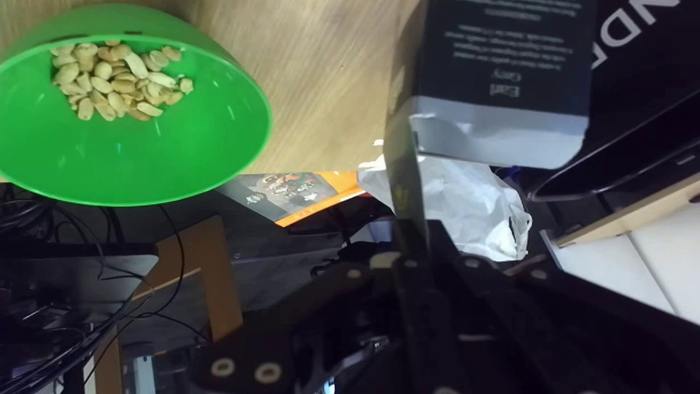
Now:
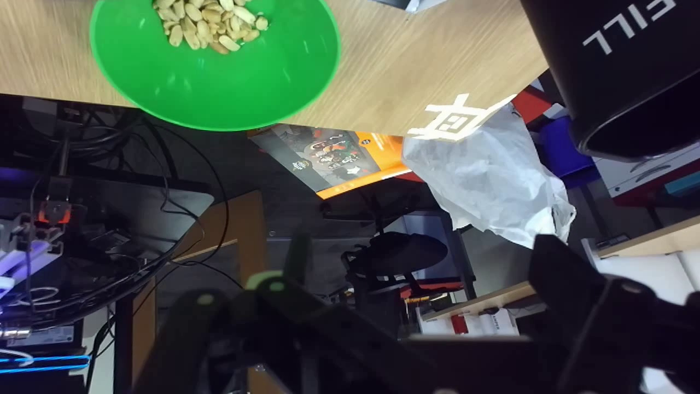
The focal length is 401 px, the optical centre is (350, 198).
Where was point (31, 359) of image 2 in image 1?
out of view
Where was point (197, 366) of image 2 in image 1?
on the gripper
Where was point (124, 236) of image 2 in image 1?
[62, 309]
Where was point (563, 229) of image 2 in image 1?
[521, 237]
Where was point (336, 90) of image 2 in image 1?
[277, 137]
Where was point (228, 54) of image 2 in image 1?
[150, 121]
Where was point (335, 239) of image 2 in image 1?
[303, 254]
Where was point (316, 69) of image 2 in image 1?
[248, 130]
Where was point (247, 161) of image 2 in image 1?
hidden
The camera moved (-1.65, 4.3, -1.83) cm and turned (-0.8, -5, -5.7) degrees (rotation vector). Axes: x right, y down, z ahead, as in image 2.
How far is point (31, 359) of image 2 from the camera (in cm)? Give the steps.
Match in image 1: out of view, so can't triangulate
Estimated depth ≈ 71.5 cm
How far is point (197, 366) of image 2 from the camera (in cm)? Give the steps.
Match in image 1: it moves with the camera, so can't triangulate
Estimated depth ≈ 8.3 cm
